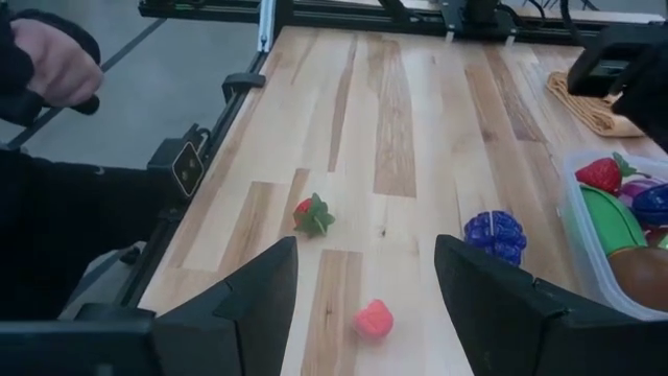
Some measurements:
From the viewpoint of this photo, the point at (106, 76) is 2.16 m away.
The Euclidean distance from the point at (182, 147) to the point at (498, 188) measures 0.33 m.
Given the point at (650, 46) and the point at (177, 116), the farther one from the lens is the point at (177, 116).
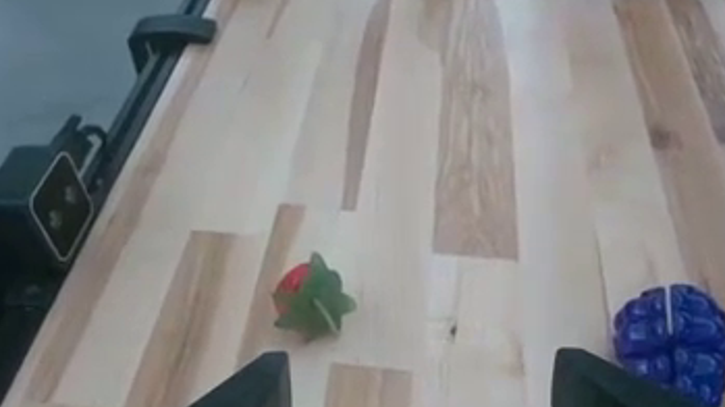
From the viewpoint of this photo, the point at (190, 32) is 0.50 m away.
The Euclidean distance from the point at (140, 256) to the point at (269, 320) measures 0.08 m.
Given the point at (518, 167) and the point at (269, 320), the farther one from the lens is the point at (518, 167).
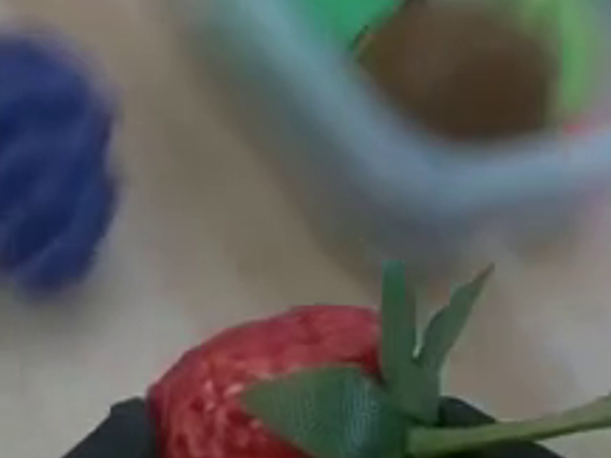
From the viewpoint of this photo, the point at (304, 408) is 0.09 m away.
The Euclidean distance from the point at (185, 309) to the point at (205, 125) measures 0.07 m.
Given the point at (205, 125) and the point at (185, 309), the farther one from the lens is the point at (205, 125).
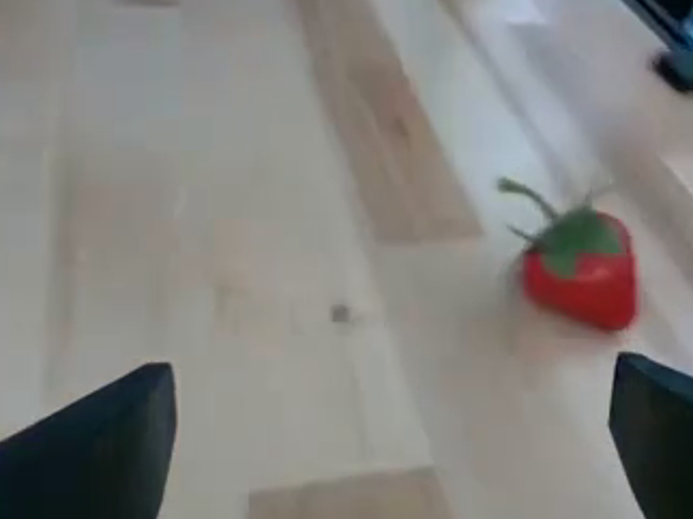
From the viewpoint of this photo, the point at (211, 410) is 0.17 m away.
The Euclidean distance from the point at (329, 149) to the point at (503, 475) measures 0.13 m.
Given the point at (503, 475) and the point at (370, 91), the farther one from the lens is the point at (370, 91).
